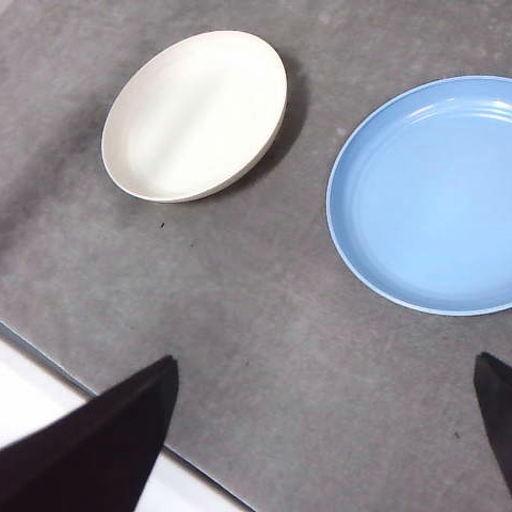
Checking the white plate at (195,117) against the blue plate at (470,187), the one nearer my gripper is the blue plate.
